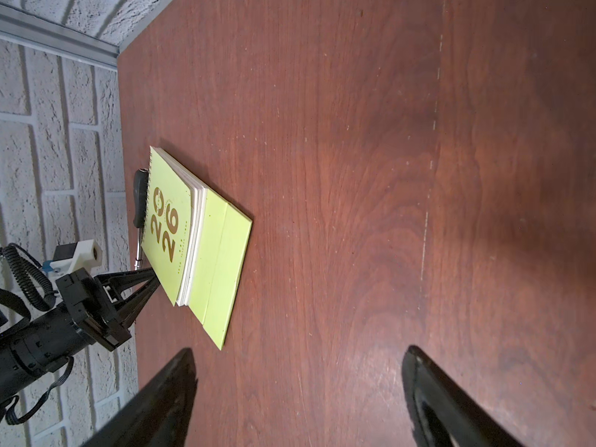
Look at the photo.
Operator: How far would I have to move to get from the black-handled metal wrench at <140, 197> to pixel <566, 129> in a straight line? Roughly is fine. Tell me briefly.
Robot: Close to 44 centimeters.
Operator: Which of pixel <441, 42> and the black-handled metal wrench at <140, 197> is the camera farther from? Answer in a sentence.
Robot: The black-handled metal wrench at <140, 197> is farther.
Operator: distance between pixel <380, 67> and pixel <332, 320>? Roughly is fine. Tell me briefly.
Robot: About 16 centimeters, straight-line.
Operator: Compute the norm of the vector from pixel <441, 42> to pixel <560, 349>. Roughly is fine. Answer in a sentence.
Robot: They're about 14 centimeters apart.
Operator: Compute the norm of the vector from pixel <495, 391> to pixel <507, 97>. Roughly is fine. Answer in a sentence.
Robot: The distance is about 13 centimeters.
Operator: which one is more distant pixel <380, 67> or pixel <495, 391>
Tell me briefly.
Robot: Looks like pixel <380, 67>.
